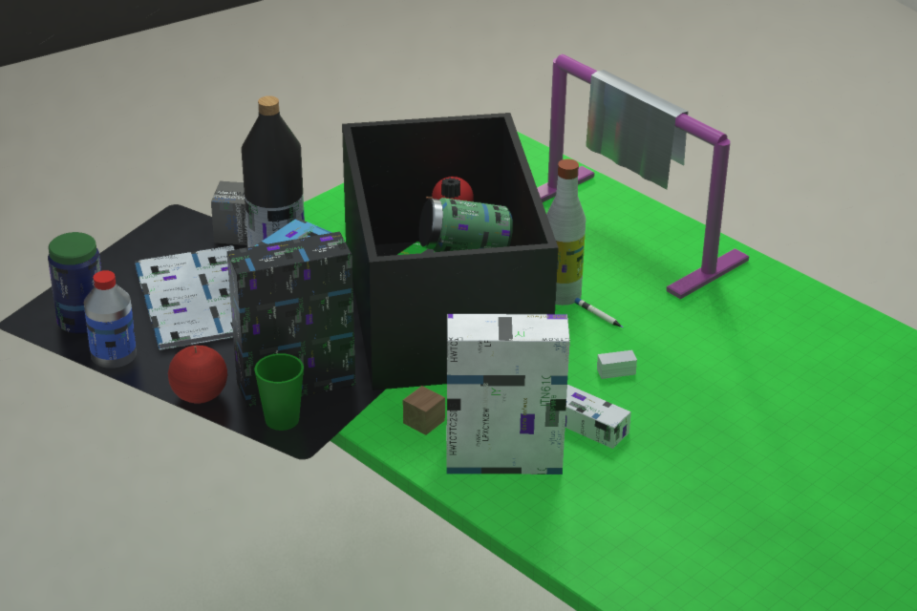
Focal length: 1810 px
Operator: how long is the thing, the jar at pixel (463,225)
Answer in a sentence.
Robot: The estimated length of the jar at pixel (463,225) is 0.4 ft.
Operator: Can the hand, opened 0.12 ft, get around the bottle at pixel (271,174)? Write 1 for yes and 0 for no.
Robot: 0
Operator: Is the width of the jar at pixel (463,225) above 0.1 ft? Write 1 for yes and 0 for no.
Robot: 1
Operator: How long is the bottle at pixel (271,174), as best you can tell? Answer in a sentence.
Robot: The object referred to as the bottle at pixel (271,174) is roughly 0.7 ft long.
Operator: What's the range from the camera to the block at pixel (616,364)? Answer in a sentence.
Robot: The block at pixel (616,364) lies at roughly 8.5 ft from the camera.
